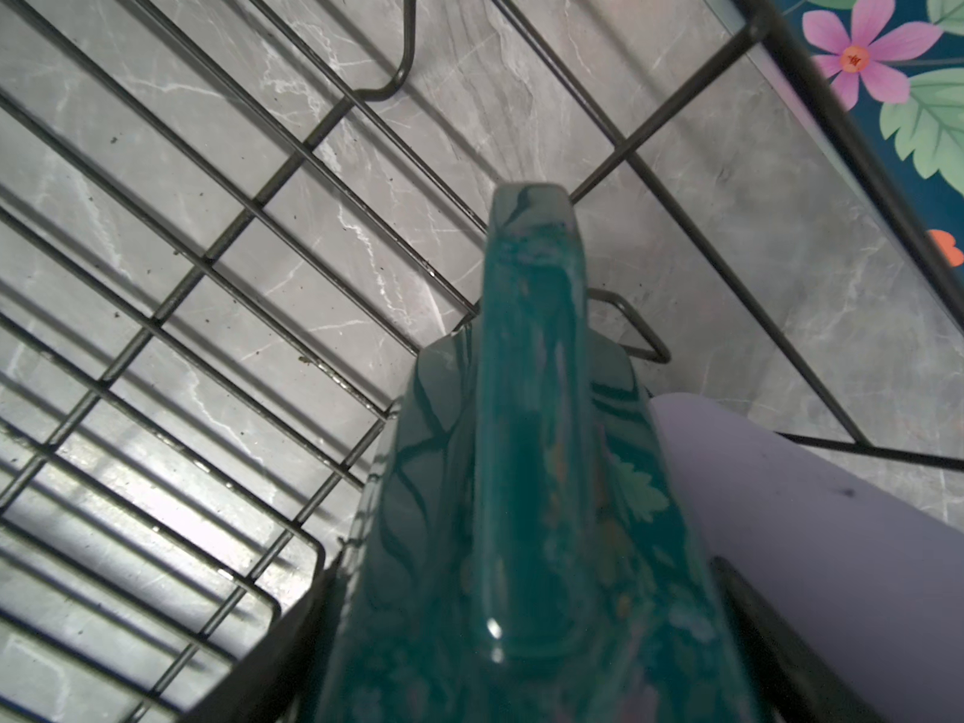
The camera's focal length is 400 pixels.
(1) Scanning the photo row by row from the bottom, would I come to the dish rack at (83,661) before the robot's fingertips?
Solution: yes
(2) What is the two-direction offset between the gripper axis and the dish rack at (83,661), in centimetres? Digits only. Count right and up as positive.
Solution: [-17.4, -8.8]
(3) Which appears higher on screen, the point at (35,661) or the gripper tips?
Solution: the gripper tips
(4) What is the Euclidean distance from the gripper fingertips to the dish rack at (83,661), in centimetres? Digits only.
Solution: 19.7
